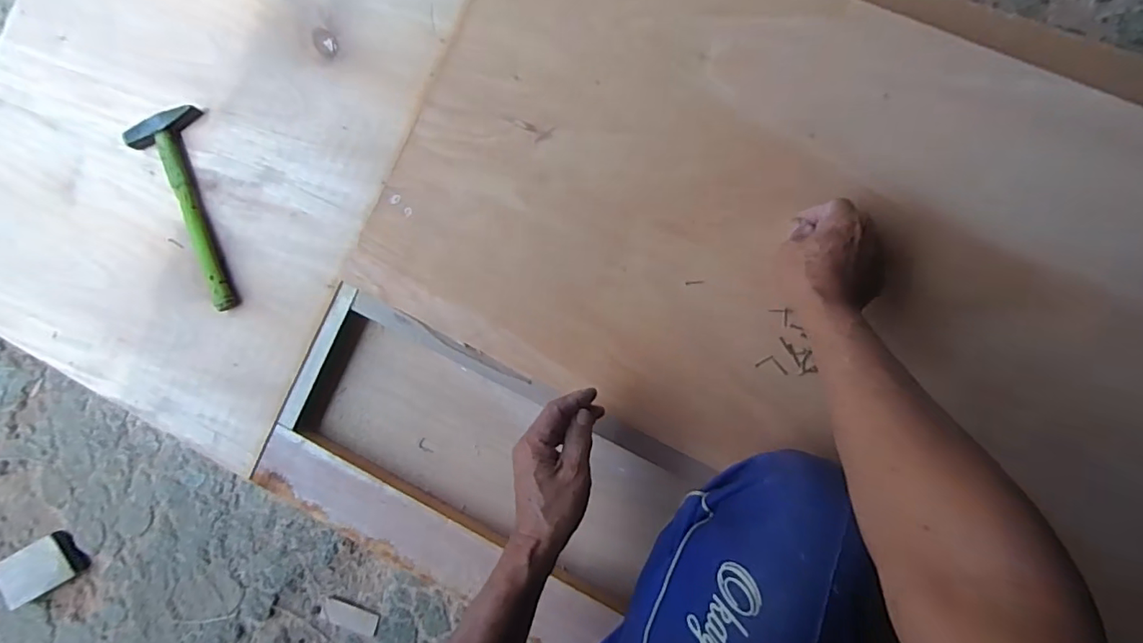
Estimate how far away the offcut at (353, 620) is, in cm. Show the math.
Edge pixels: (321, 606), (378, 627)
Physical size ≈ 8.0 cm
Size in pixels = √((378 − 321)² + (627 − 606)²) = 61 px
Focal length ≈ 540 px
Distance from the camera = focal length × physical size / size in pixels = 540 × 8.0 / 61 = 70.8 cm
